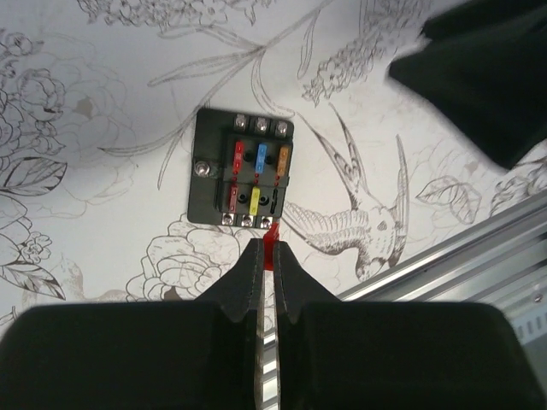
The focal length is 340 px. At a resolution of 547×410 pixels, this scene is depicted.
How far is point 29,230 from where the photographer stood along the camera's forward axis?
239mm

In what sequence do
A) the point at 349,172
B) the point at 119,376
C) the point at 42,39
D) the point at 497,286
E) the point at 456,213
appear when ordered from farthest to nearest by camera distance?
1. the point at 497,286
2. the point at 456,213
3. the point at 349,172
4. the point at 42,39
5. the point at 119,376

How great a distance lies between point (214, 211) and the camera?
0.256 metres

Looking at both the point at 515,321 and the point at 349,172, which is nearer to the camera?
the point at 349,172

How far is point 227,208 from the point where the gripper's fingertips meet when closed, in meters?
0.099

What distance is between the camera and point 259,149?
223 millimetres

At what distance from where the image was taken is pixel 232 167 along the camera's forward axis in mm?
232

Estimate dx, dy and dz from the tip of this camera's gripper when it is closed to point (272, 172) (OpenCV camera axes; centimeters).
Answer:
(0.5, -4.2, 8.7)

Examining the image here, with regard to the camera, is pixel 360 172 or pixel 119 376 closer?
pixel 119 376

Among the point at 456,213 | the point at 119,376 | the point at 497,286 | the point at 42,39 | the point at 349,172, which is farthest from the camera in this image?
the point at 497,286

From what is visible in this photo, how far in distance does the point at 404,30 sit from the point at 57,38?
239mm

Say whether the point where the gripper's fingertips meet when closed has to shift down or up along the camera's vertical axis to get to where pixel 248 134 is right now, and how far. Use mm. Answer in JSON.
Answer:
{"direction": "up", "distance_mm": 68}

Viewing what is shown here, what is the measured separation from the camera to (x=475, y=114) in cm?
16.2

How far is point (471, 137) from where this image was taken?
0.544 feet

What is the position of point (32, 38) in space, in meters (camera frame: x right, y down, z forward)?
(-0.151, -0.105, 0.208)

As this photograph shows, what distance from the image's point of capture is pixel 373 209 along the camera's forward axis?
28.3 cm

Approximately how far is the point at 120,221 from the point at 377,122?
21.1 centimetres

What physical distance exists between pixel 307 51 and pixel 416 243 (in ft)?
0.619

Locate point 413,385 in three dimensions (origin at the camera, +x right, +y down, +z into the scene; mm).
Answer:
(12, 16, 29)

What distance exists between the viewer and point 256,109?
0.244 meters

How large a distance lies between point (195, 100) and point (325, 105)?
95 mm

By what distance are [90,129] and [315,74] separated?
16.3 centimetres

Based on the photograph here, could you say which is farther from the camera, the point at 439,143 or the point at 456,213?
the point at 456,213

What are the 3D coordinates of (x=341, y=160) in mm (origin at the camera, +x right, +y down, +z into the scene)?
(54, -37, 266)

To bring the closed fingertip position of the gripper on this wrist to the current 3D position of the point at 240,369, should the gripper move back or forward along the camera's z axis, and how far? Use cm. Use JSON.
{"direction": "back", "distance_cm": 9.2}

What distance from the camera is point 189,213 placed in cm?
25.3

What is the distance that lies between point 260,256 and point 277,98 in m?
0.159
